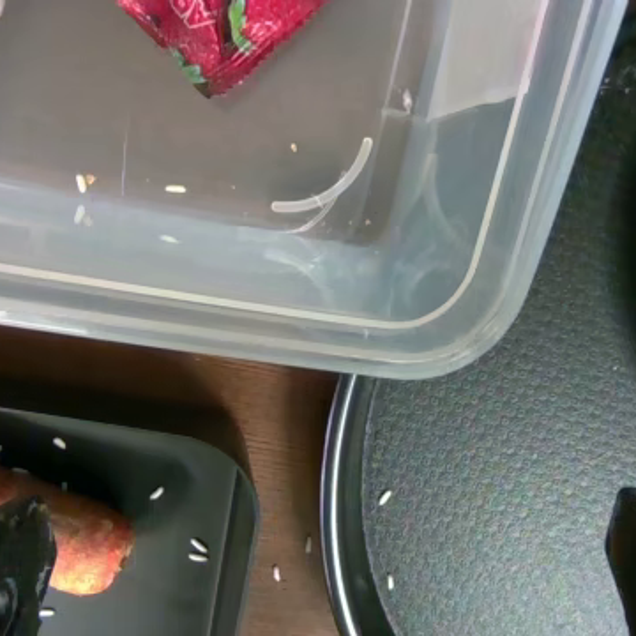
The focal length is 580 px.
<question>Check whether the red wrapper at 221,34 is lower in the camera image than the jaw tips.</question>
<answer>No</answer>
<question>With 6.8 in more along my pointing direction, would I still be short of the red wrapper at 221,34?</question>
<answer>No</answer>
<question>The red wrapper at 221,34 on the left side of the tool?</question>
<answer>Yes</answer>
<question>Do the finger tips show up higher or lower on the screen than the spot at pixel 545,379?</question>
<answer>Lower</answer>
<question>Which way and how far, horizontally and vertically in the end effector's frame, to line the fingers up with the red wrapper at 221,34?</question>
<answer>Left 1.3 in and up 2.9 in</answer>
